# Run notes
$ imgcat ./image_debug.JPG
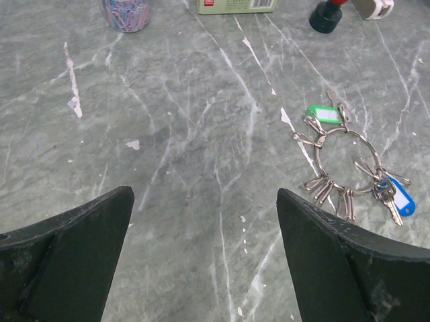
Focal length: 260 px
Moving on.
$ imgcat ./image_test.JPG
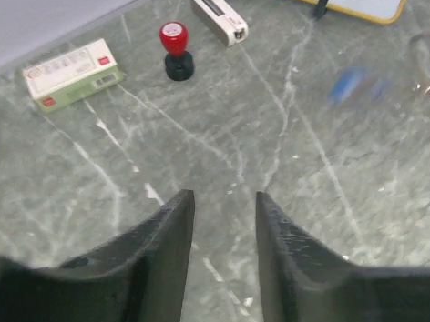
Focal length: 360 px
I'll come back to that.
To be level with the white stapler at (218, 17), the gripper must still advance 405 mm.
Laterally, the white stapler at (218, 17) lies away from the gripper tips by 35 mm to the left.
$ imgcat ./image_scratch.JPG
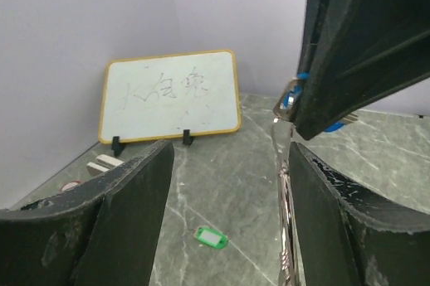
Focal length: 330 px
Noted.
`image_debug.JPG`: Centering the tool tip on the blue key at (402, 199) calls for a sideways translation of 210 mm to the right.
